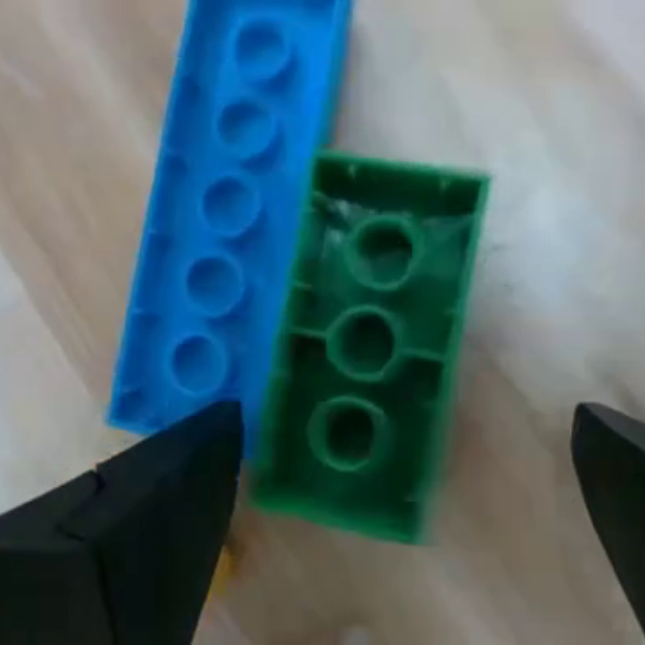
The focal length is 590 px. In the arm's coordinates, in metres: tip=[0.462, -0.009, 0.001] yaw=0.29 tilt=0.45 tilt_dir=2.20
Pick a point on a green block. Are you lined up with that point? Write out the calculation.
Green block: pixel (373, 341)
Going straight down, the gripper lands at: (411, 423)
Offset right in the image ≈ -0.006 m
Offset up in the image ≈ 0.015 m
Image right, in the arm's axes = (cos(yaw), sin(yaw)) = (cos(0.29), sin(0.29)) = (0.958, 0.286)
Image up, in the arm's axes = (-sin(yaw), cos(yaw)) = (-0.286, 0.958)
Move = offset right × image right + offset up × image up = -0.006 × (0.958, 0.286) + 0.015 × (-0.286, 0.958) = (-0.010, 0.013) m
Target = tip + move = (0.462, -0.009) + (-0.010, 0.013) = (0.452, 0.004) m
Length of the move = √((-0.010)² + 0.013²) = 0.016 m
Lined up (within 0.02 m)? 0.016 < 0.02, so yes
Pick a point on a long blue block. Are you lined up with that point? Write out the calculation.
Long blue block: pixel (230, 214)
Going straight down, the gripper lands at: (411, 423)
Offset right in the image ≈ -0.035 m
Offset up in the image ≈ 0.041 m
Image right, in the arm's axes = (cos(yaw), sin(yaw)) = (cos(0.29), sin(0.29)) = (0.958, 0.286)
Image up, in the arm's axes = (-sin(yaw), cos(yaw)) = (-0.286, 0.958)
Move = offset right × image right + offset up × image up = -0.035 × (0.958, 0.286) + 0.041 × (-0.286, 0.958) = (-0.045, 0.029) m
Target = tip + move = (0.462, -0.009) + (-0.045, 0.029) = (0.417, 0.020) m
Length of the move = √((-0.045)² + 0.029²) = 0.054 m
Lined up (within 0.02 m)? 0.054 ≥ 0.02, so no
